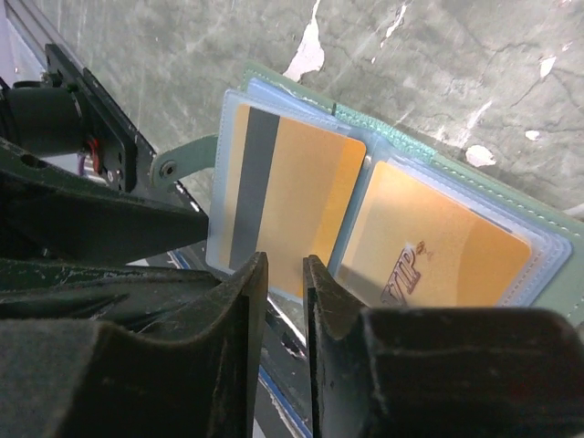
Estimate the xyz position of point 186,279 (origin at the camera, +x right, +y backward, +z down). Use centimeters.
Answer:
(-4.6, -14.7, 2.6)

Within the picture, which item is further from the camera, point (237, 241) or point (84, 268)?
point (237, 241)

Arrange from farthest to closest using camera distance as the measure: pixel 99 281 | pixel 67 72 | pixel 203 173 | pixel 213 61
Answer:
pixel 67 72
pixel 203 173
pixel 213 61
pixel 99 281

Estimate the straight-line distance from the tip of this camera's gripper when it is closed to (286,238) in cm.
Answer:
1.9

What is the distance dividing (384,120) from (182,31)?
147 millimetres

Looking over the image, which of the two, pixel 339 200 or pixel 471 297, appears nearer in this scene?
pixel 471 297

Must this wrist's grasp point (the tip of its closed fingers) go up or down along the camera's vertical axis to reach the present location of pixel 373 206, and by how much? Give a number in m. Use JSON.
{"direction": "up", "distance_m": 0.020}

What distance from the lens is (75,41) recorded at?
340 millimetres

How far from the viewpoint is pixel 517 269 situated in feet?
0.339

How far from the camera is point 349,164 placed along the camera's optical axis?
5.35 inches

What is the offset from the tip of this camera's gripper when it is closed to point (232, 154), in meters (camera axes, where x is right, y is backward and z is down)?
(-0.027, -0.010, -0.044)

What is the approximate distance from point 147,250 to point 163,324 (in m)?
0.115

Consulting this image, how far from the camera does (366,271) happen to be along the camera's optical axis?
0.464 feet

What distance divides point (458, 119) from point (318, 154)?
0.171 ft

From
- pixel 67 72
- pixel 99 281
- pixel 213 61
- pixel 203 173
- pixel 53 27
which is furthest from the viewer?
pixel 53 27

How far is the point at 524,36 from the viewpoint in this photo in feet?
0.312

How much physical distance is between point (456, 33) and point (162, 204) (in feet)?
0.450

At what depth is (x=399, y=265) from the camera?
0.425 ft

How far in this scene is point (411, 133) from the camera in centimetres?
12.5

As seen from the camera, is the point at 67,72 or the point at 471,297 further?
the point at 67,72

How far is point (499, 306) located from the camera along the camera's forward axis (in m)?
0.110

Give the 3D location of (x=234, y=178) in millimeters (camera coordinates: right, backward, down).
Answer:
(-29, -164, -17)

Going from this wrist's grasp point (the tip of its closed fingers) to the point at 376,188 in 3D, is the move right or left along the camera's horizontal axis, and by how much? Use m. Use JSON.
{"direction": "right", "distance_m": 0.031}

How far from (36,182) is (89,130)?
0.721ft

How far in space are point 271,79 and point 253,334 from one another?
0.374ft

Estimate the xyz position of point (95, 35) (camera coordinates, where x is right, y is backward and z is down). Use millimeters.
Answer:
(-173, -301, -154)

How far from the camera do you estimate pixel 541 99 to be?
9.6 centimetres
